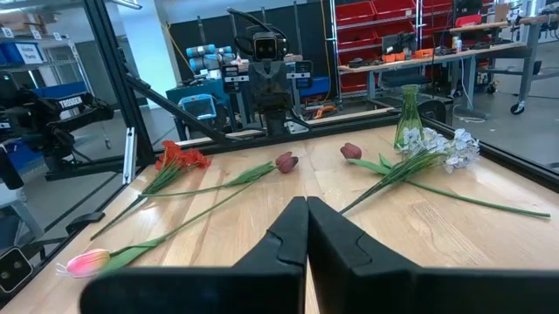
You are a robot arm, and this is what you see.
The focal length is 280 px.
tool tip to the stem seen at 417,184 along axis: 31 cm
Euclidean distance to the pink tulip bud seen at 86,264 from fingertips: 36 cm
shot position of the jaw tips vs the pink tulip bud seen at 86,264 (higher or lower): Higher
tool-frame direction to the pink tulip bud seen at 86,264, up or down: Down
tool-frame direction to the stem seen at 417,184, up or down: Down
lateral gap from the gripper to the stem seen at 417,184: Right by 21 cm
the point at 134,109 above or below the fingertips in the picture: Above
